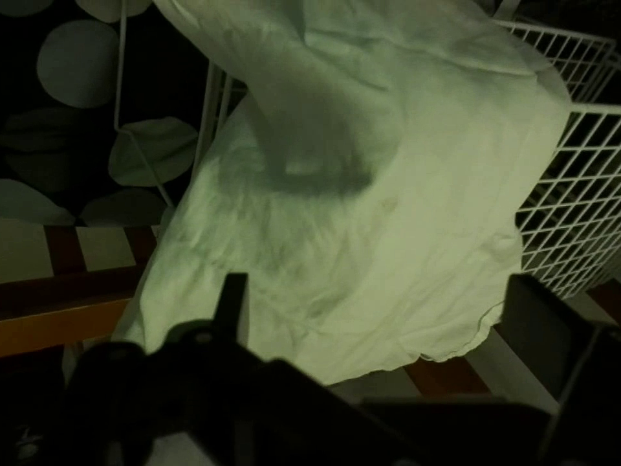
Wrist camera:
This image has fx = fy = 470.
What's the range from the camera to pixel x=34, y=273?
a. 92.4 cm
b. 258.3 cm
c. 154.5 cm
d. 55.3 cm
d.

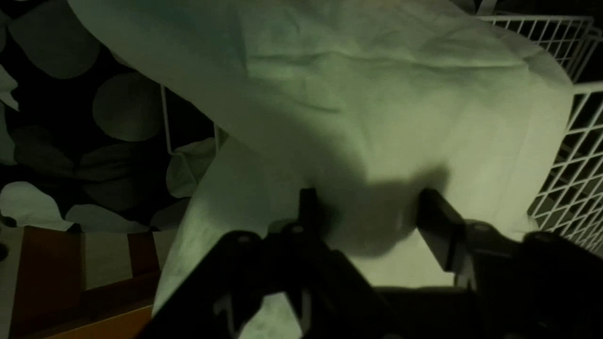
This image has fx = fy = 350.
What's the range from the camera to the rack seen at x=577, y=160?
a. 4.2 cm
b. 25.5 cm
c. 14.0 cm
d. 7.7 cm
b.

